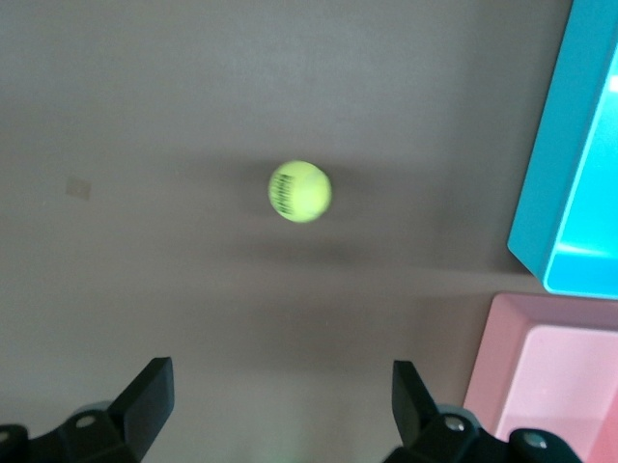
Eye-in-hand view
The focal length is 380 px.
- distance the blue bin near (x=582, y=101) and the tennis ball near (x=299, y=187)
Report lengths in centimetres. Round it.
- 29 centimetres
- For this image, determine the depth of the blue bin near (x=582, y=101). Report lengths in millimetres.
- 358 millimetres
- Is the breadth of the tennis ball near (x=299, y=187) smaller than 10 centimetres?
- yes
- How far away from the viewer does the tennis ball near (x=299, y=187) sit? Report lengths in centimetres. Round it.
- 39 centimetres
